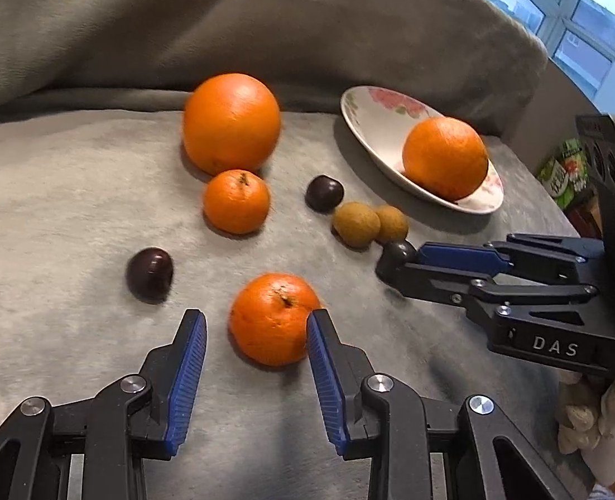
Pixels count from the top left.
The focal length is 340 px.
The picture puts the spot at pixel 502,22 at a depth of 31cm.
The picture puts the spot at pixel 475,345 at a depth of 20cm.
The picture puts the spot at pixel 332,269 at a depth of 20cm.
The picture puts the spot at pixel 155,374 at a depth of 8cm.
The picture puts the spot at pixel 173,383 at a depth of 8cm.
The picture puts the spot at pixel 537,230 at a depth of 34cm.
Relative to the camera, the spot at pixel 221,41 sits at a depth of 22cm.
